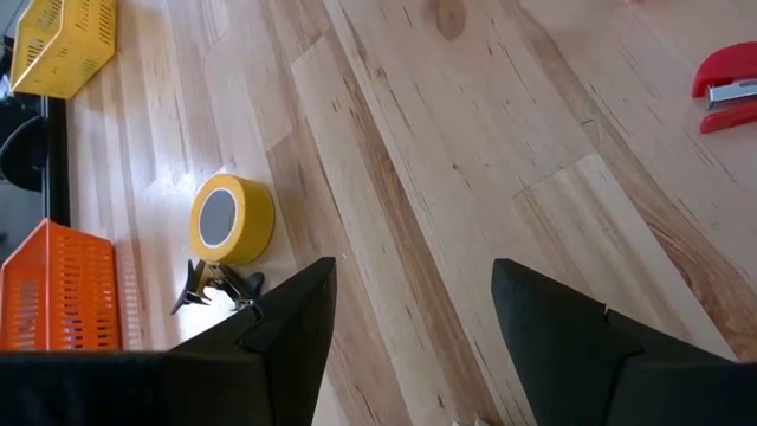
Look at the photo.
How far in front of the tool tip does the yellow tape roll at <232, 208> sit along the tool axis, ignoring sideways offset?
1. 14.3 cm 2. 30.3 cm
1
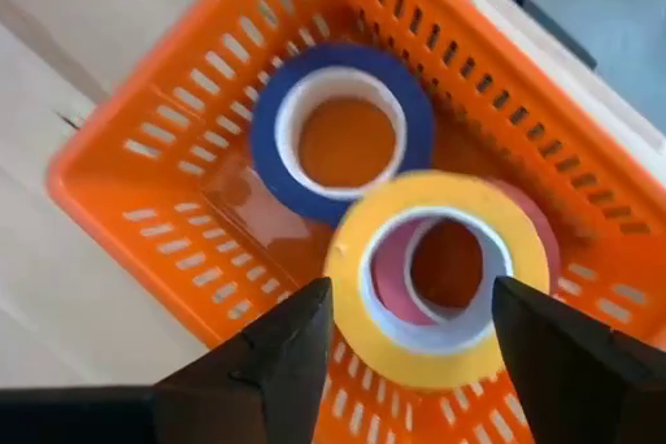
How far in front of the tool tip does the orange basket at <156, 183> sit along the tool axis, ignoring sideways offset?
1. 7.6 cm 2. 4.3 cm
2
